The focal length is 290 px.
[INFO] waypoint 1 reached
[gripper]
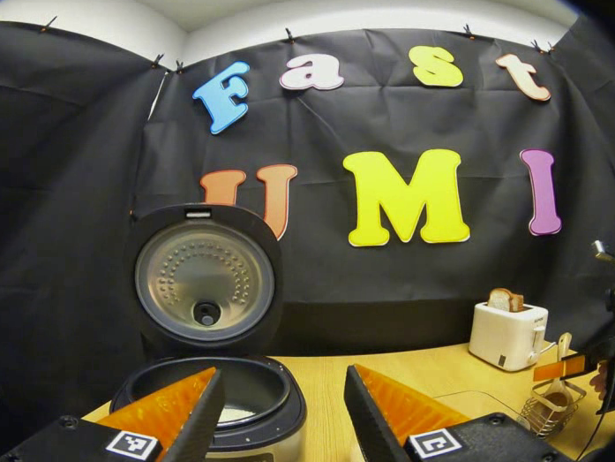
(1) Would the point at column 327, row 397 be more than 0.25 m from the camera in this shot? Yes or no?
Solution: yes
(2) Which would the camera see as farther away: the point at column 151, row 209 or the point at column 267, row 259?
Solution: the point at column 151, row 209
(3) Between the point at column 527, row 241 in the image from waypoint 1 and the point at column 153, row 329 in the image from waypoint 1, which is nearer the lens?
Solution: the point at column 153, row 329 in the image from waypoint 1
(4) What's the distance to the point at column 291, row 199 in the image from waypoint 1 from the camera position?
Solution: 0.787 m
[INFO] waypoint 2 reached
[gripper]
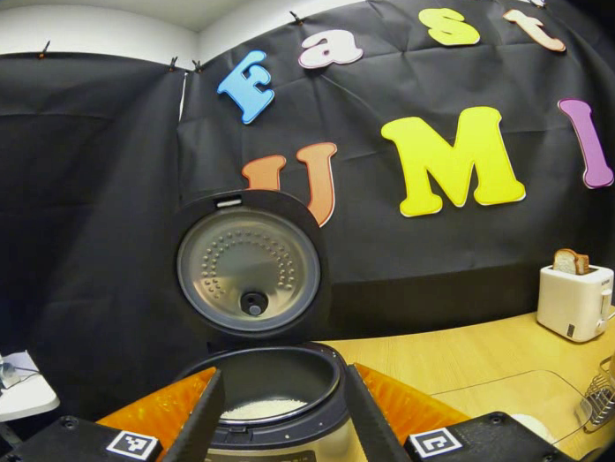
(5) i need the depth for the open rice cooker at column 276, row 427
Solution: 0.170 m
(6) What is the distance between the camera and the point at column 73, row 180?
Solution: 0.646 m
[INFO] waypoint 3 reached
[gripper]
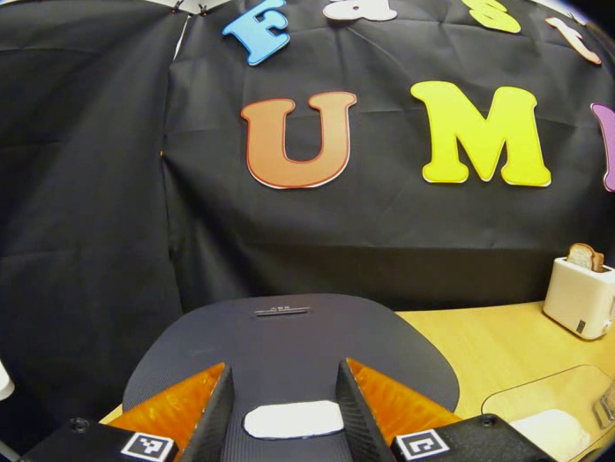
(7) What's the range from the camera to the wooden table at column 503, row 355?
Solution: 0.361 m
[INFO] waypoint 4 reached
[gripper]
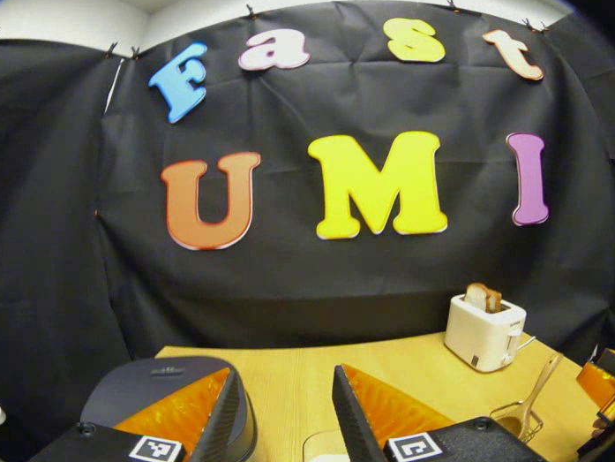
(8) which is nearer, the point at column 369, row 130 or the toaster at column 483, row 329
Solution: the toaster at column 483, row 329
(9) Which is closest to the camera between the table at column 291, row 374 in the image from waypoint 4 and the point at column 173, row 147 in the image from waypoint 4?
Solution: the table at column 291, row 374 in the image from waypoint 4
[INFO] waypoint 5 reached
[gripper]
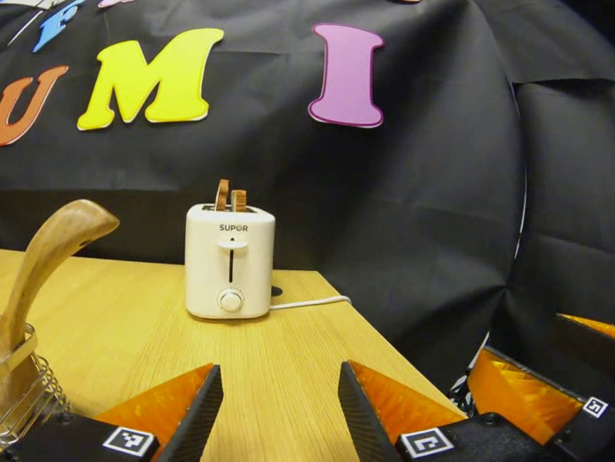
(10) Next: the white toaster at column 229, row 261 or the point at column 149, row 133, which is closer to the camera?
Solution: the white toaster at column 229, row 261
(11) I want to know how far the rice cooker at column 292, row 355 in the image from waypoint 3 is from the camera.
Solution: 0.161 m
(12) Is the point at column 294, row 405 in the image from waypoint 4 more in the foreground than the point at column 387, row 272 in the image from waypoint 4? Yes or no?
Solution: yes
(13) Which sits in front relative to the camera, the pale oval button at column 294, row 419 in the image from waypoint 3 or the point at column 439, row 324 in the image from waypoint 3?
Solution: the pale oval button at column 294, row 419 in the image from waypoint 3
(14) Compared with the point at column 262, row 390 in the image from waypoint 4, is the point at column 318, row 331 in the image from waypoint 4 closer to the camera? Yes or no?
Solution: no
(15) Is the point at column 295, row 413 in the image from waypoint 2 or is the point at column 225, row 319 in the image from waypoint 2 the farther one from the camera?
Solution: the point at column 225, row 319 in the image from waypoint 2
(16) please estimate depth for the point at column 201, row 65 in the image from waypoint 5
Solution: 0.458 m
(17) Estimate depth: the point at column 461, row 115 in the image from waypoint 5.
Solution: 0.478 m
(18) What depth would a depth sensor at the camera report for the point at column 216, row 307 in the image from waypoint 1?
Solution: 0.351 m
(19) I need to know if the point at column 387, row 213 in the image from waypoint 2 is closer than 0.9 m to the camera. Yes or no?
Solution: yes
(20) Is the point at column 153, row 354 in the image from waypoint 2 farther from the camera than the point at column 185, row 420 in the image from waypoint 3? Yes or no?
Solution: yes
